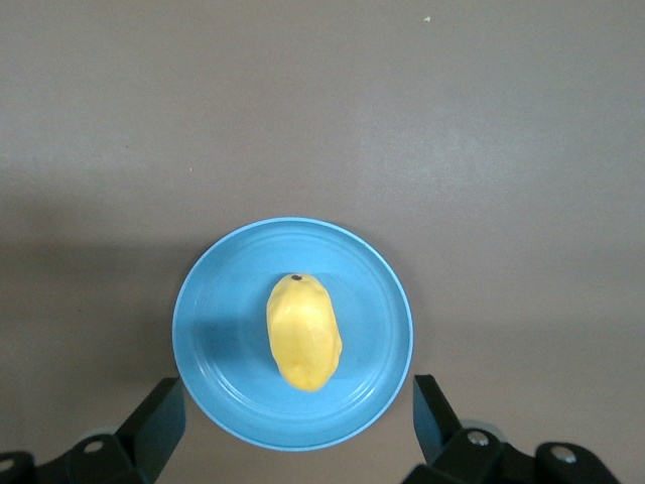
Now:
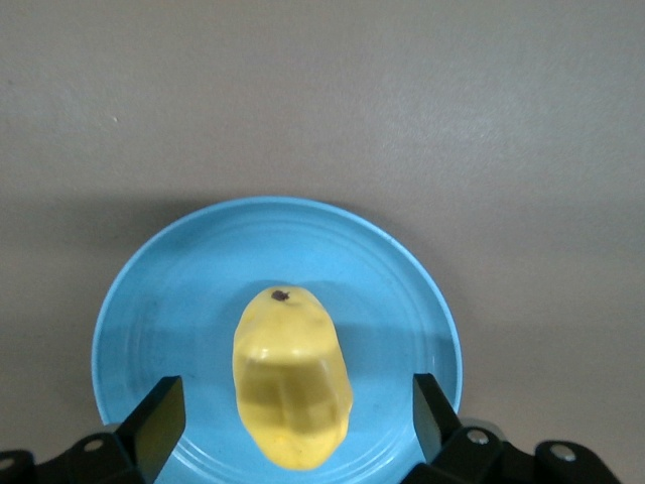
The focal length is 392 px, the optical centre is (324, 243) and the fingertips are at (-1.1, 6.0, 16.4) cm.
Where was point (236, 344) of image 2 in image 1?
[269, 307]
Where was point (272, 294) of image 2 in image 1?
[291, 277]
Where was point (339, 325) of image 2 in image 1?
[333, 300]
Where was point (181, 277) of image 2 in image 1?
[231, 271]
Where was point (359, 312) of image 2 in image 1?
[346, 293]
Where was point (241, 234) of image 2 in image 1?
[270, 242]
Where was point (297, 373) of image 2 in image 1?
[307, 322]
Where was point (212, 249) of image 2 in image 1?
[250, 253]
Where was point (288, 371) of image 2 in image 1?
[302, 320]
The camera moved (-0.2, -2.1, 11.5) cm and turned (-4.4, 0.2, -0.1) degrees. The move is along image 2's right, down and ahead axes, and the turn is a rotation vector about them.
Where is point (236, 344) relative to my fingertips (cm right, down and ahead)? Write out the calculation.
Same point in image 1: (269, 307)
Lens distortion: small
Without the rotation = (269, 307) rotated by (4.4, -0.2, 0.1) degrees = (268, 276)
Shift in y = 276 - 344 = -68 px
Pixels from centre = 276 - 243 = 33 px
Depth = (focal length * move down - pixels from centre * move ahead) / shift = (392 * (-2.1) - 33 * 11.5) / (-68) = (-823.2 - 379.5) / (-68) = -1202.7 / (-68) = 17.7 cm
Right of the camera = (x - centre x) * depth / focal length = (236 - 324) * 17.7 / 392 = -4.0 cm
Down from the camera = (y - centre y) * depth / focal length = (344 - 243) * 17.7 / 392 = 4.6 cm
From the fingertips = (right, down, depth) - fingertips = (-4.0, 4.6, 17.7) - (-1.1, 6.0, 16.4) = (-2.9, -1.4, 1.3) cm
Is that point where the fingertips would close? maybe
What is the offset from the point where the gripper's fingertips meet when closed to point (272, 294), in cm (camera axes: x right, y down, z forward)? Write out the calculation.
Same point in image 1: (291, 277)
Lens distortion: small
Without the rotation = (291, 277) rotated by (4.4, -0.2, 0.1) degrees = (290, 247)
Shift in y = 247 - 294 = -47 px
Pixels from centre = 247 - 243 = 4 px
Depth = (focal length * move down - pixels from centre * move ahead) / shift = (392 * (-2.1) - 4 * 11.5) / (-47) = (-823.2 - 46) / (-47) = -869.2 / (-47) = 18.5 cm
Right of the camera = (x - centre x) * depth / focal length = (272 - 324) * 18.5 / 392 = -2.5 cm
Down from the camera = (y - centre y) * depth / focal length = (294 - 243) * 18.5 / 392 = 2.4 cm
From the fingertips = (right, down, depth) - fingertips = (-2.5, 2.4, 18.5) - (-1.1, 6.0, 16.4) = (-1.4, -3.6, 2.1) cm
Is that point where the fingertips would close? no
